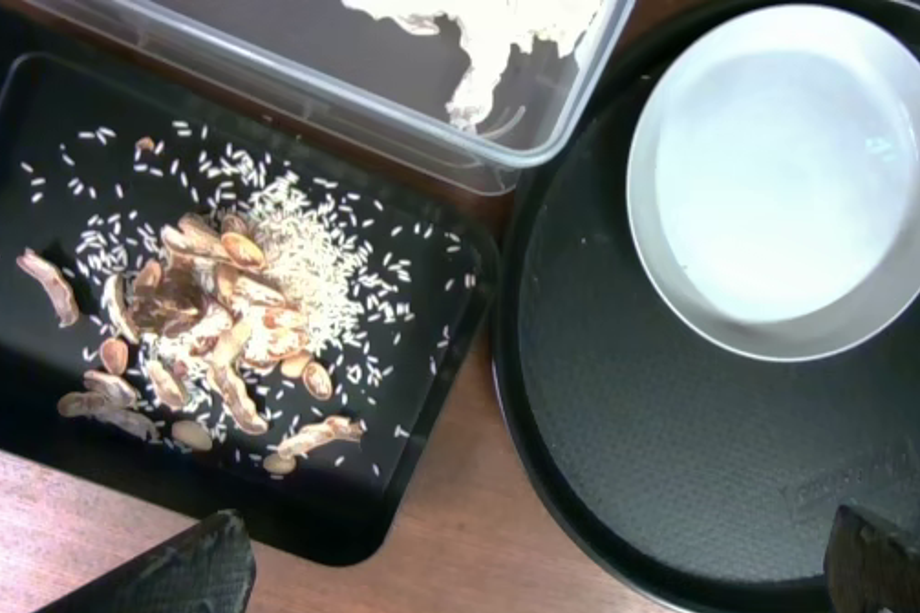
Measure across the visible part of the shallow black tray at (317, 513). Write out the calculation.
Actual size ≈ 19.4 cm
Edges: (90, 478), (242, 117)
Apparent size = √((242 − 90)² + (478 − 117)²) = 392 px
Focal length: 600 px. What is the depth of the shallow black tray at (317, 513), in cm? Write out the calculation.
Depth = focal length × actual size / apparent size = 600 × 19.4 / 392 = 29.7 cm
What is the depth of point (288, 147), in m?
0.300
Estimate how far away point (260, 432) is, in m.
0.316
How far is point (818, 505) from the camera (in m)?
0.361
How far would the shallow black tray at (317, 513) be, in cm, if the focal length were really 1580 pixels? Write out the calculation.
Depth = focal length × actual size / apparent size = 1580 × 19.4 / 392 = 78.2 cm
